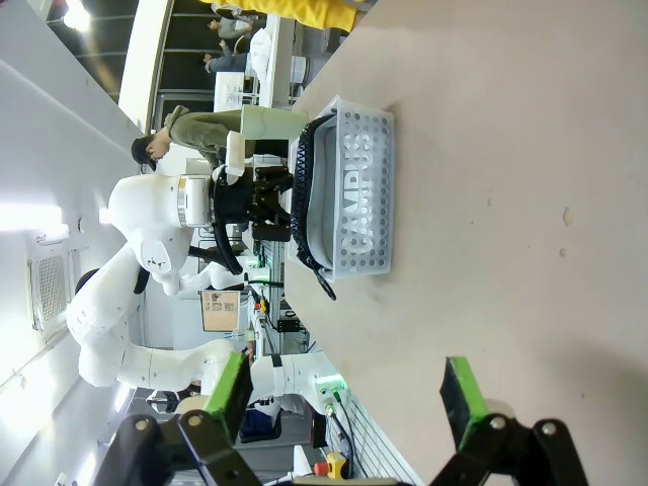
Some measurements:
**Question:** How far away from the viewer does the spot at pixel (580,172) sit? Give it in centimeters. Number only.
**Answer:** 17.9

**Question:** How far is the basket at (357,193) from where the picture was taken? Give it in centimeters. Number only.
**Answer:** 42.6

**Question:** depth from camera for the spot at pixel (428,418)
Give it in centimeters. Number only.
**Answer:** 33.7

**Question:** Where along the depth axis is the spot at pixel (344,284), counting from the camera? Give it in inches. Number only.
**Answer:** 23.6

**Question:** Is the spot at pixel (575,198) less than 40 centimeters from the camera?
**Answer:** yes

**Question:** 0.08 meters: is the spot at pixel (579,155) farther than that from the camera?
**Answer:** yes

